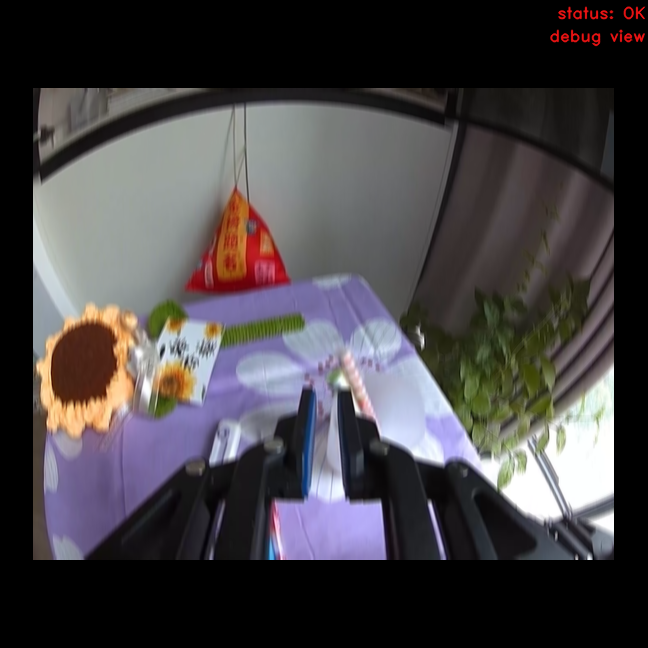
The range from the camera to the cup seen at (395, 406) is 0.187 m.
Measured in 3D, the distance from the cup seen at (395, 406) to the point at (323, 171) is 0.505 m.
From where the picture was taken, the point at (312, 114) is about 0.385 m away.
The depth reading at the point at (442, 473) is 0.066 m.
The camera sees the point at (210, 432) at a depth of 0.239 m.
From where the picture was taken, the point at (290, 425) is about 0.090 m away.
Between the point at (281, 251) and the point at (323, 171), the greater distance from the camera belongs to the point at (281, 251).
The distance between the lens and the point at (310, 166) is 0.472 m.
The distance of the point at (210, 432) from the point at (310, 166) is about 0.519 m.
